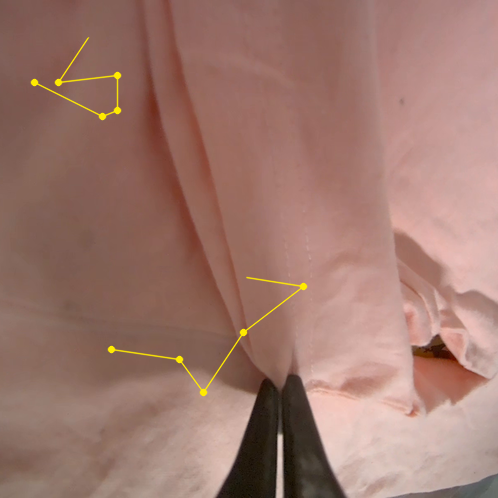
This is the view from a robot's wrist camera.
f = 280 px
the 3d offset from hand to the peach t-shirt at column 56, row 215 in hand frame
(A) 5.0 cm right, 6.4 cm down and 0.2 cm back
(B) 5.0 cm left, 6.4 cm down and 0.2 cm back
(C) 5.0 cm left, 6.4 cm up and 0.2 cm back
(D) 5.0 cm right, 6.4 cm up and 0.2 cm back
(C) 5.0 cm left, 6.4 cm up and 0.2 cm back

